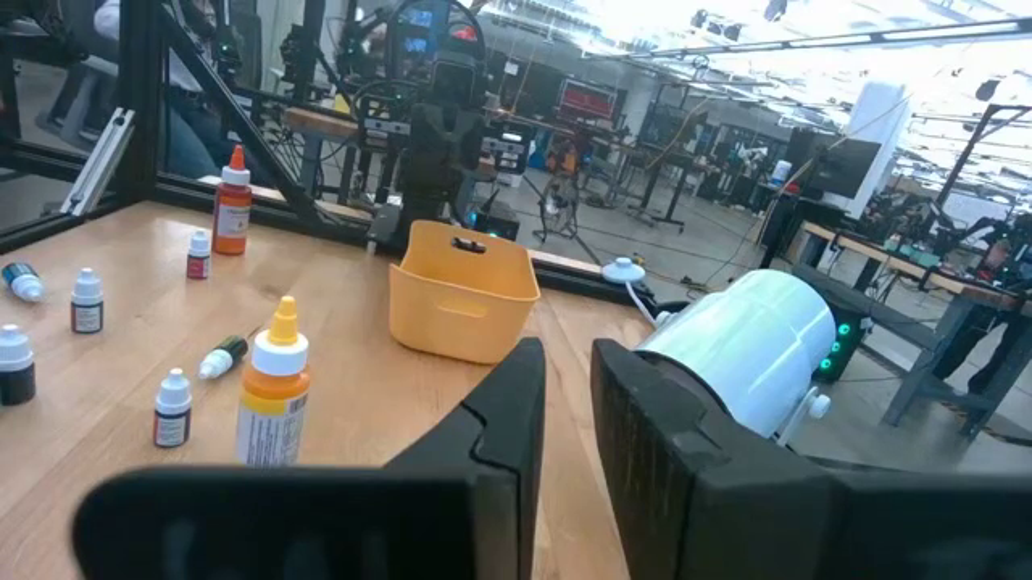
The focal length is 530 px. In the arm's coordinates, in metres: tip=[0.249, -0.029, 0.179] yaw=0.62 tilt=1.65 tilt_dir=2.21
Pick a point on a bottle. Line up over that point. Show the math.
Bottle: at (270, 419)
Going straight down, the gripper lands: below the picture
Offset right in the picture ≈ -0.106 m
Offset up in the picture ≈ 0.141 m
Picture right, in the arm's axes = (cos(yaw), sin(yaw)) = (cos(0.62), sin(0.62)) = (0.814, 0.581)
Picture up, in the arm's axes = (-sin(yaw), cos(yaw)) = (-0.581, 0.814)
Move = offset right · picture right + offset up · picture up = -0.106 · (0.814, 0.581) + 0.141 · (-0.581, 0.814) = (-0.168, 0.053) m
Goal = tip + move = (0.249, -0.029) + (-0.168, 0.053) = (0.081, 0.024) m
Length of the move = √((-0.168)² + 0.053²) = 0.176 m
Lined up already (within 0.02 m)? 0.176 ≥ 0.02, so no
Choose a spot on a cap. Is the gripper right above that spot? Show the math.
Cap: at (173, 400)
Going straight down, the gripper lands: below the picture
Offset right in the picture ≈ -0.168 m
Offset up in the picture ≈ 0.163 m
Picture right, in the arm's axes = (cos(yaw), sin(yaw)) = (cos(0.62), sin(0.62)) = (0.814, 0.581)
Picture up, in the arm's axes = (-sin(yaw), cos(yaw)) = (-0.581, 0.814)
Move = offset right · picture right + offset up · picture up = -0.168 · (0.814, 0.581) + 0.163 · (-0.581, 0.814) = (-0.231, 0.035) m
Goal = tip + move = (0.249, -0.029) + (-0.231, 0.035) = (0.018, 0.006) m
Length of the move = √((-0.231)² + 0.035²) = 0.234 m
Lined up (within 0.02 m)? 0.234 ≥ 0.02, so no
